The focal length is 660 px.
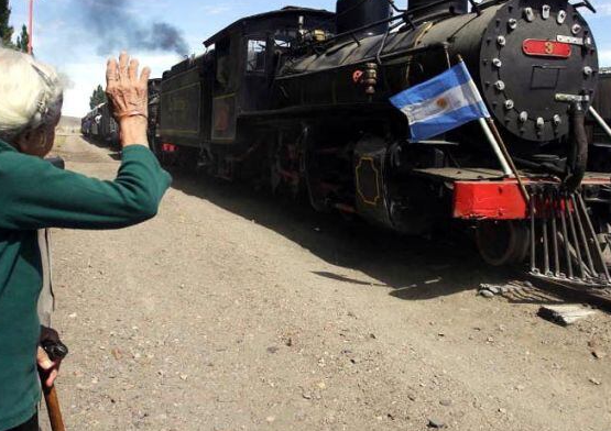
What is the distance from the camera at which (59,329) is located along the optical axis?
462cm

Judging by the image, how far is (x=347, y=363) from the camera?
4.19 meters

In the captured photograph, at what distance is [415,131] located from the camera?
5.68 meters

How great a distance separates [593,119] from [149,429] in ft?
18.3

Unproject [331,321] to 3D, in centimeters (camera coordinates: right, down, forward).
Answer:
(19, 78, 491)

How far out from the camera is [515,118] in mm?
6145

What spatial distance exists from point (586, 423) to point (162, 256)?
14.7 feet

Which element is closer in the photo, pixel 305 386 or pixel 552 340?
pixel 305 386

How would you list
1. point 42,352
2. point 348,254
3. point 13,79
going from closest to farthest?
point 13,79, point 42,352, point 348,254

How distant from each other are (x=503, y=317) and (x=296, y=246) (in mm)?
3061

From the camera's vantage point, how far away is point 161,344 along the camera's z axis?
443 cm

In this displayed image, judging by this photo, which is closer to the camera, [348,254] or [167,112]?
[348,254]

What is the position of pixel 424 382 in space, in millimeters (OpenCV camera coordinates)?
(701, 980, 3944)

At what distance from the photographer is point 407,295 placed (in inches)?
229

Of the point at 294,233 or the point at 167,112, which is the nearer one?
the point at 294,233

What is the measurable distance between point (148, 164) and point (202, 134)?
11431 mm

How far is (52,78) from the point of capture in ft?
5.44

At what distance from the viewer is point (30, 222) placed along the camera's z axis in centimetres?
152

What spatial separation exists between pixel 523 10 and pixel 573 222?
2.06m

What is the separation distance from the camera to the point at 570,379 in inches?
159

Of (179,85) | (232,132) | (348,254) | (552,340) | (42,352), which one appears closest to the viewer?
(42,352)

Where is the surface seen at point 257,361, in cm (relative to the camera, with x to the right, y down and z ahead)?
(-30, 91, 422)

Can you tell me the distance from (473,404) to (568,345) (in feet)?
4.12
